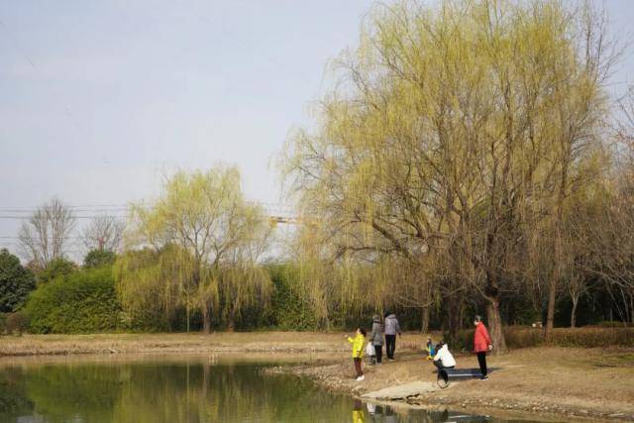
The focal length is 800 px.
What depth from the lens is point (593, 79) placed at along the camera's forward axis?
22703 millimetres

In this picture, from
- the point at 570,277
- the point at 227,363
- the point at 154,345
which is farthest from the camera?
the point at 154,345

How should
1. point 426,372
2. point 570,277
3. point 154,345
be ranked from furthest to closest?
point 154,345 > point 570,277 > point 426,372

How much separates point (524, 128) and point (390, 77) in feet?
14.1

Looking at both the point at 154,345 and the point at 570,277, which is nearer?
the point at 570,277

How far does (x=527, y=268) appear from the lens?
2192 centimetres

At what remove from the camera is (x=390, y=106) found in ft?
74.7

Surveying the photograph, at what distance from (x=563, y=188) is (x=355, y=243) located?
20.2ft

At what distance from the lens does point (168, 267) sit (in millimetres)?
42281

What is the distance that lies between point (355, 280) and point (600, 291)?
13954 millimetres

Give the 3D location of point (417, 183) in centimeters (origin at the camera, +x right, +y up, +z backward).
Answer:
(288, 79, -2283)

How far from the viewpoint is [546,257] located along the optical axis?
22078mm

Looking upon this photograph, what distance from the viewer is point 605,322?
31.1 metres

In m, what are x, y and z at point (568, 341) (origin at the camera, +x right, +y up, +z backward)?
(7.66, -3.96, -24.30)

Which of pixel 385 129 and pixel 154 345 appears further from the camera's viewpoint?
pixel 154 345

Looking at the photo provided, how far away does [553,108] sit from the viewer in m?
22.0

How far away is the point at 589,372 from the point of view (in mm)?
18125

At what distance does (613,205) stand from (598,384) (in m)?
7.05

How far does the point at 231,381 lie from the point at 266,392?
338cm

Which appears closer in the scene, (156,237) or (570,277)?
(570,277)

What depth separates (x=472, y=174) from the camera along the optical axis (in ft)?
71.9

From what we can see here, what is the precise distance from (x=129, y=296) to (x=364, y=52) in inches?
932

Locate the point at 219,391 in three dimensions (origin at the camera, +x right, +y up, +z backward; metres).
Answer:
(-2.74, -5.06, -22.36)
